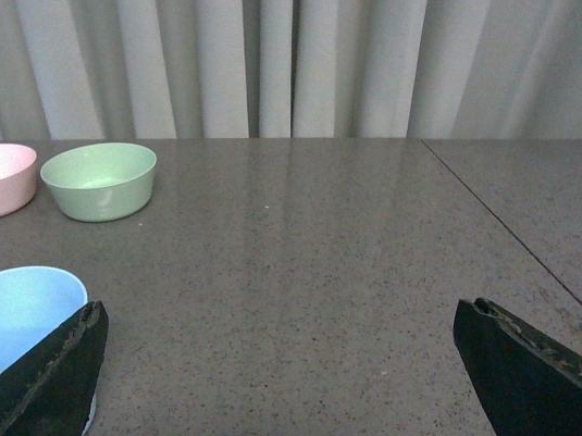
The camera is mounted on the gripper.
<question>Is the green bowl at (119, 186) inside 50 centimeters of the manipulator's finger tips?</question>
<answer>Yep</answer>
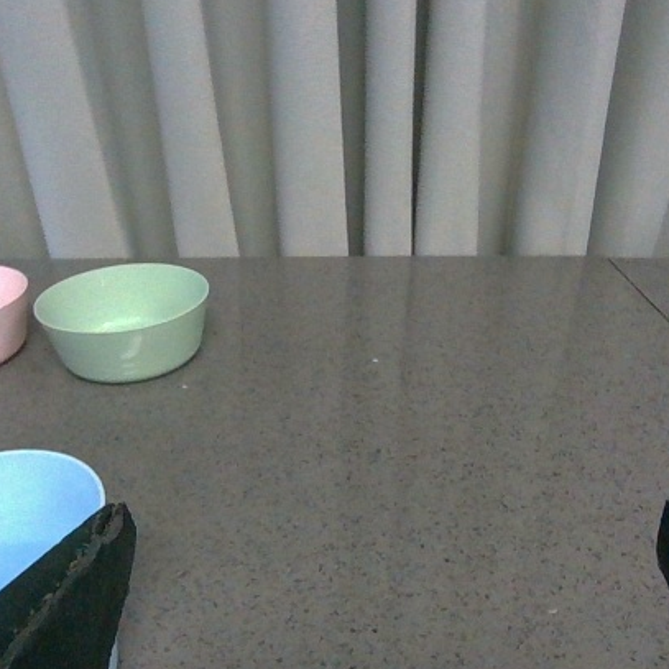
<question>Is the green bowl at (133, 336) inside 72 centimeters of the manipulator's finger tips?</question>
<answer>Yep</answer>
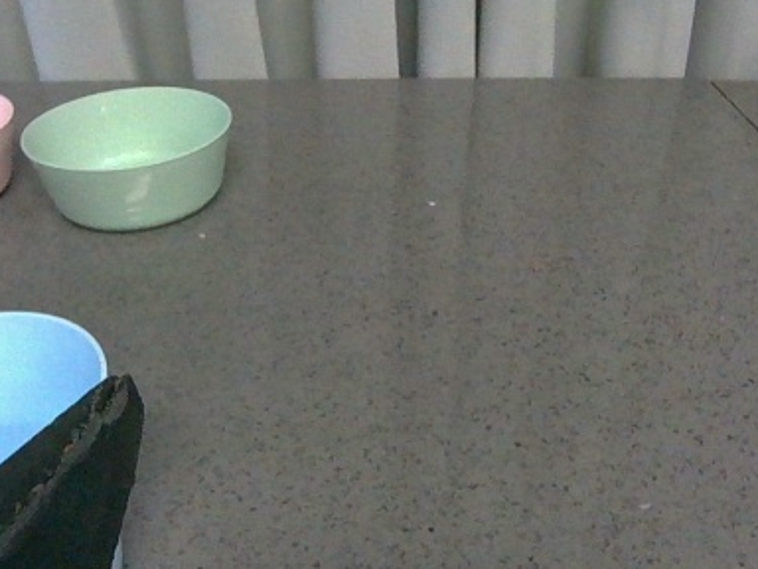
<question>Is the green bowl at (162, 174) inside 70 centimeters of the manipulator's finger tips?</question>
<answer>Yep</answer>
